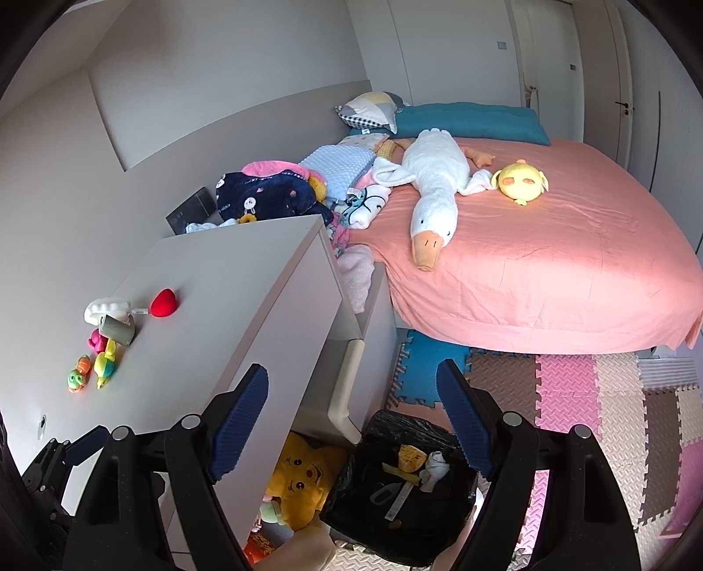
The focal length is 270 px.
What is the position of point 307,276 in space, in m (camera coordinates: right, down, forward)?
(-0.064, -0.029, 0.382)

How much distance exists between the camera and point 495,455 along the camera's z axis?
0.201 ft

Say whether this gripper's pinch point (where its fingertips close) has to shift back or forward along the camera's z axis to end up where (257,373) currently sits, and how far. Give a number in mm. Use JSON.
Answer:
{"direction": "back", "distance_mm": 26}

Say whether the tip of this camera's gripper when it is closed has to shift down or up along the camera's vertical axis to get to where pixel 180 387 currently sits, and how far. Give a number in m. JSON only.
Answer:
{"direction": "down", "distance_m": 0.059}

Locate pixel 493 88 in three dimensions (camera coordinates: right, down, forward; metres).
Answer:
(1.410, -2.073, 1.812)

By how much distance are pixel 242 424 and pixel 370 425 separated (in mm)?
660

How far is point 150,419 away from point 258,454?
13.9 centimetres

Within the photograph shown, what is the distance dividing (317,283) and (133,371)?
1.003 feet

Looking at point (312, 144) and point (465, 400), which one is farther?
point (312, 144)

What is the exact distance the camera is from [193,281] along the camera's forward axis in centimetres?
36.6

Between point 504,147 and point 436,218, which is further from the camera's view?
point 504,147

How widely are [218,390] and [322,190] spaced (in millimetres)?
649

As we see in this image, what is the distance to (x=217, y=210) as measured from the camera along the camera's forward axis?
74.8cm

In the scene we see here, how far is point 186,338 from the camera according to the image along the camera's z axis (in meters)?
0.280

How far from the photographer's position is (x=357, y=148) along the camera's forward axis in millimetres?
1050

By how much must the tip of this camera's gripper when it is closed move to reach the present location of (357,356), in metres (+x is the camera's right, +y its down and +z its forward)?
(0.010, 0.097, 0.465)

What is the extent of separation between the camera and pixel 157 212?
55.6cm

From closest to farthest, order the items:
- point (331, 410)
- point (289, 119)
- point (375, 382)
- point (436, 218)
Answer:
1. point (331, 410)
2. point (436, 218)
3. point (375, 382)
4. point (289, 119)

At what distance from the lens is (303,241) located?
366 millimetres

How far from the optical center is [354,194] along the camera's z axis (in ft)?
2.799

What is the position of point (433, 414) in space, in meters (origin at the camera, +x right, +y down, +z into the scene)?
(0.285, 0.413, 0.852)

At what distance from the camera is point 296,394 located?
14.57 inches

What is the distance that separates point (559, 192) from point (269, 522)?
1.609 m

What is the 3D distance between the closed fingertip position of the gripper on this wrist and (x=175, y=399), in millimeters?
216

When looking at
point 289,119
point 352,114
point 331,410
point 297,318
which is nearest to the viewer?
point 297,318

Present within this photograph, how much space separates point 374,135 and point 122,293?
151.6cm

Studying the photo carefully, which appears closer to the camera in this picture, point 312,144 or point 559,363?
point 559,363
